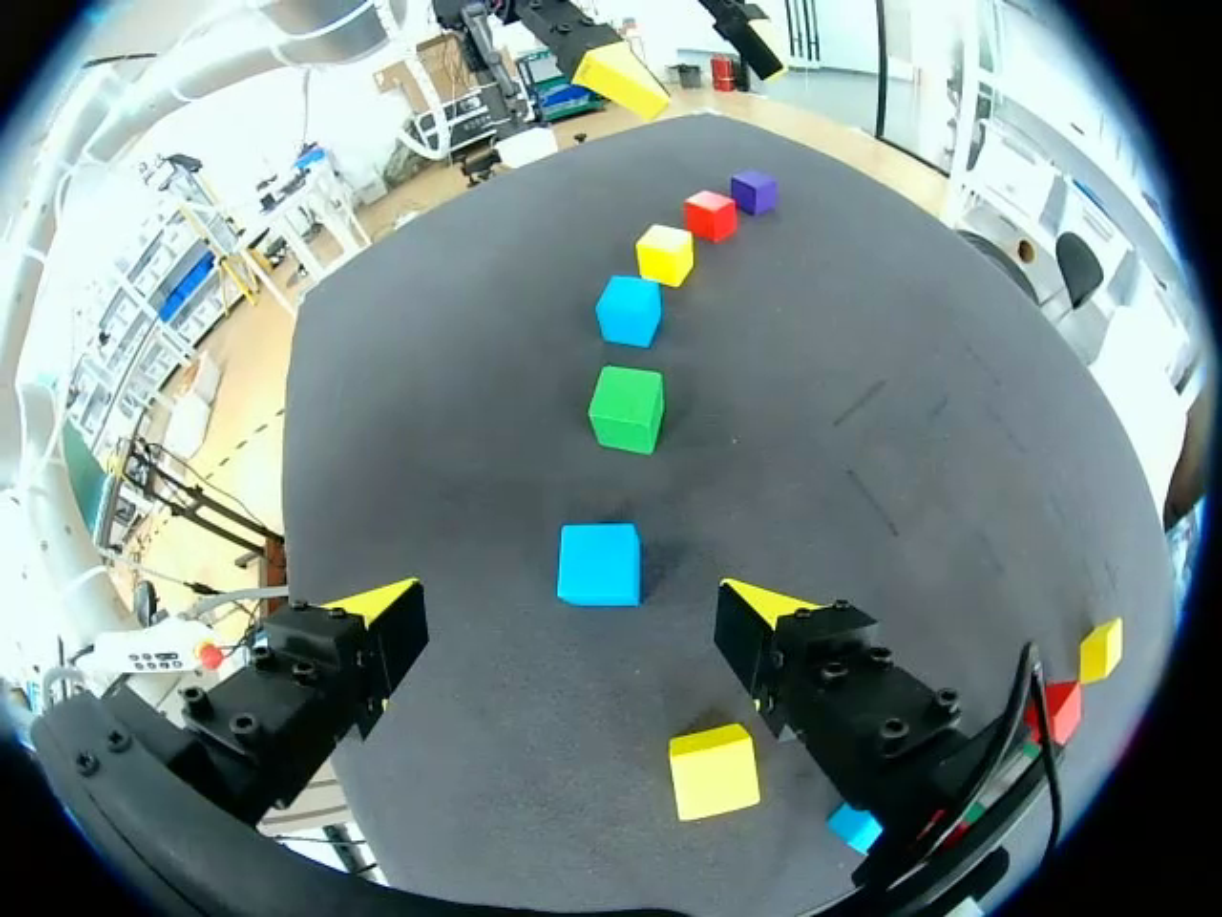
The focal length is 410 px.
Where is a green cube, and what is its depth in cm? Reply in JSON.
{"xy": [625, 405], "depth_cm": 18.6}
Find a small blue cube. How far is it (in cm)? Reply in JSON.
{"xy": [600, 554], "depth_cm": 15.4}
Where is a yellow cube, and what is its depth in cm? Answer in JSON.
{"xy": [715, 778], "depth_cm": 9.9}
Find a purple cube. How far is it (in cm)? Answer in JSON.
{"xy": [753, 190], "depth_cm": 27.2}
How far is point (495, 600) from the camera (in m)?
0.183
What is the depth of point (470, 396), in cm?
25.1
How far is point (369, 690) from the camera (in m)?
0.065
